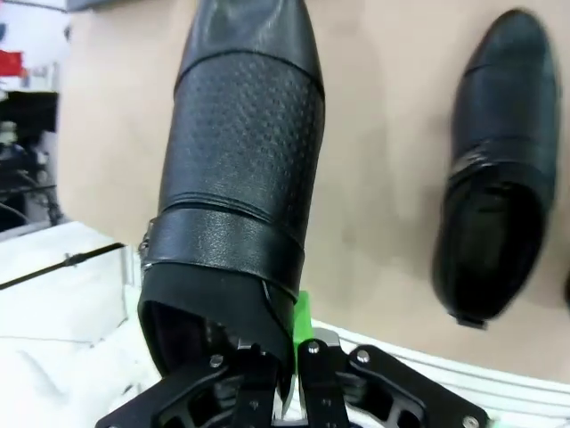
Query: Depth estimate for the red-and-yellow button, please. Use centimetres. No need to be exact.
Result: no red-and-yellow button visible
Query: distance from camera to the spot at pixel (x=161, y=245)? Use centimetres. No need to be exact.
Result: approximately 10 cm
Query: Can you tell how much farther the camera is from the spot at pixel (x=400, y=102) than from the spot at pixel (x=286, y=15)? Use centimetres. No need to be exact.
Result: approximately 15 cm
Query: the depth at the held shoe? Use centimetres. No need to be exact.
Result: approximately 11 cm
